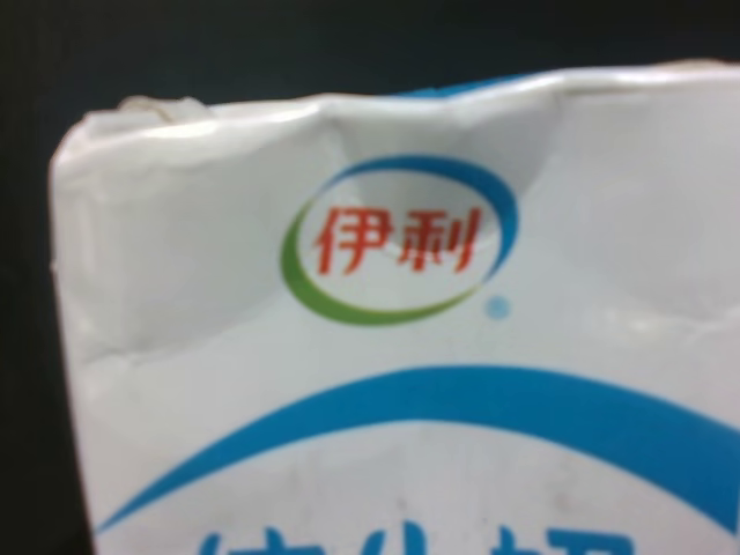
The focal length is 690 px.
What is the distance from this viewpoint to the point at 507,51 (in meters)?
0.38

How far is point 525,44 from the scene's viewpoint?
1.263 feet
